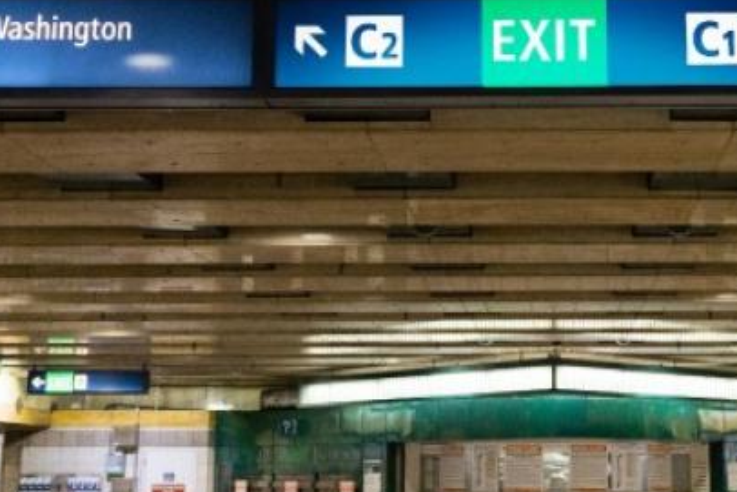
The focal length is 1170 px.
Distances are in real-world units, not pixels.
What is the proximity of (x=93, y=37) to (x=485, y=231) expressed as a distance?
5.84m

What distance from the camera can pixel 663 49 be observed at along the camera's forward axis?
14.4ft

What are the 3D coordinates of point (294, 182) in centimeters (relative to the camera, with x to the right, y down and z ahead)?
(-50, -45, 857)

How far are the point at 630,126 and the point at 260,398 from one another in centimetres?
2012

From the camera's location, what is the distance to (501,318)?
48.3 ft

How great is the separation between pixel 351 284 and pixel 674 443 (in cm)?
1111

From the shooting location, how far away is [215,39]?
15.4 ft

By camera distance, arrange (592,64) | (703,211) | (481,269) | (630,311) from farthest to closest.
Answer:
1. (630,311)
2. (481,269)
3. (703,211)
4. (592,64)

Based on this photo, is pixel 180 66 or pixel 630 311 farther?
pixel 630 311

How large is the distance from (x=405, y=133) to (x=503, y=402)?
48.1ft

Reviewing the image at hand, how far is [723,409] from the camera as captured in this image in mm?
21746

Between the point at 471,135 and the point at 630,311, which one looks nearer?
the point at 471,135

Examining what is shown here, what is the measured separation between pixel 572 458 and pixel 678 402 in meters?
2.51

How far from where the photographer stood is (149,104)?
184 inches

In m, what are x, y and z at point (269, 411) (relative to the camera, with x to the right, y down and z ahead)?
(-2.05, 3.52, 25.19)

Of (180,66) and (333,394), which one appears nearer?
(180,66)

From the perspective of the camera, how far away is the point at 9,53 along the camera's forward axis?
15.5ft

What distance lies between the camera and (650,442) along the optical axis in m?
20.8

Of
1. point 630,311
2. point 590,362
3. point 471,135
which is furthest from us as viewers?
point 590,362

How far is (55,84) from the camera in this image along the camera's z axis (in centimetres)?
467

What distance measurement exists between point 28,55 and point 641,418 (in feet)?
57.9

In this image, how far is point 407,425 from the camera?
870 inches

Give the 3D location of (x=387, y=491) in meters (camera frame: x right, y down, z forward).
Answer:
(0.38, 4.71, 22.35)
